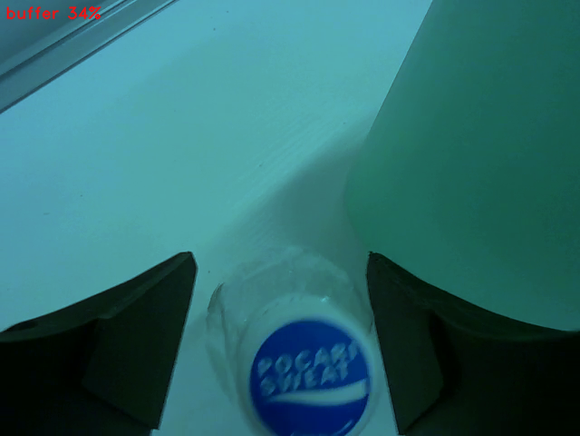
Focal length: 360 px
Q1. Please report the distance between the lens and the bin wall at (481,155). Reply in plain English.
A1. Roughly 131 millimeters from the viewpoint.

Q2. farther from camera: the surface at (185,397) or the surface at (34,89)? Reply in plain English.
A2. That's the surface at (34,89).

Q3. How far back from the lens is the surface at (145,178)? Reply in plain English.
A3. I'd say 293 millimeters.

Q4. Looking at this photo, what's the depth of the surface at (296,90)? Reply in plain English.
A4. Close to 323 millimeters.

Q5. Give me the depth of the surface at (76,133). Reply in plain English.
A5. Roughly 298 millimeters.

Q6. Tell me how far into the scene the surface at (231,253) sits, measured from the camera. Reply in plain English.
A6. I'd say 284 millimeters.

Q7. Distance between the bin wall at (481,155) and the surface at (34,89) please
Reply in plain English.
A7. Best guess: 361 millimeters.

